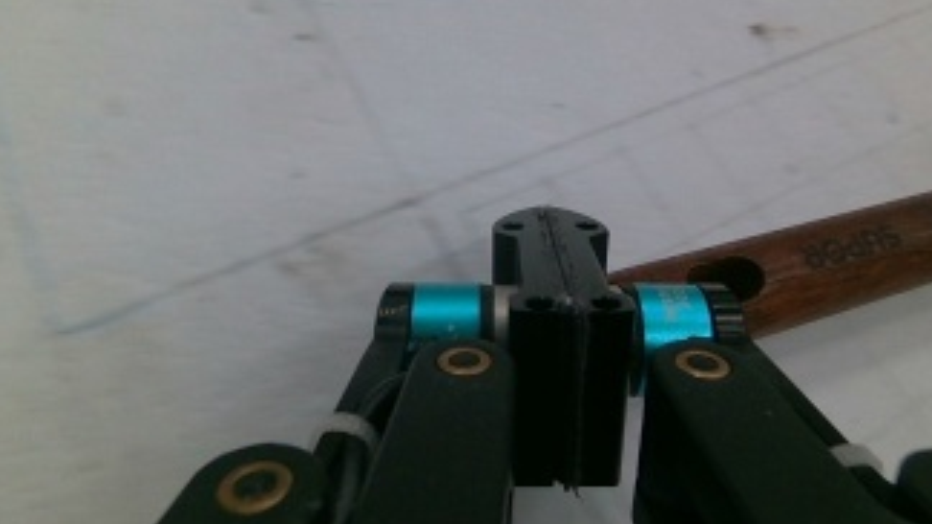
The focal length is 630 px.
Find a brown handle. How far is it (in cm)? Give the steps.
Position in the image: (827, 266)
Endpoints: (850, 215), (872, 301)
Size in pixels = √((872 - 850)² + (301 - 215)²) = 89 px
Actual size ≈ 1.5 cm
Depth = focal length × actual size / size in pixels = 630 × 1.5 / 89 = 10.6 cm
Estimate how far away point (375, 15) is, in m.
0.143
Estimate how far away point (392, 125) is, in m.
0.128
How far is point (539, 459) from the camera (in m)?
0.074
